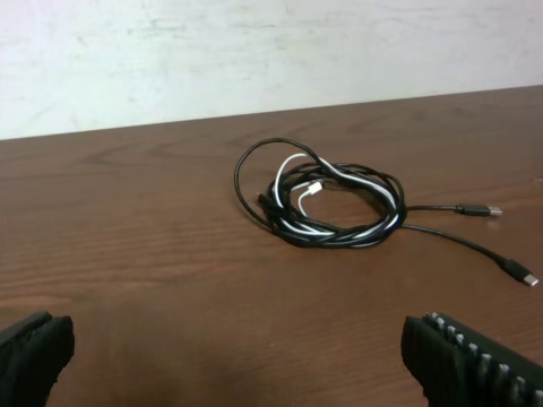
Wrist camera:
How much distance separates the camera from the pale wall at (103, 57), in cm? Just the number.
51
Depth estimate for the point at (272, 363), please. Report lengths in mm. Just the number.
261
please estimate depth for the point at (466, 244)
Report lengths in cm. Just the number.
38
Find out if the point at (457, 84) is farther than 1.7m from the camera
no
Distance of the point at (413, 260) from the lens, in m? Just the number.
0.36
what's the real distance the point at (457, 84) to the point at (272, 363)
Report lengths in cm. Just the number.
72
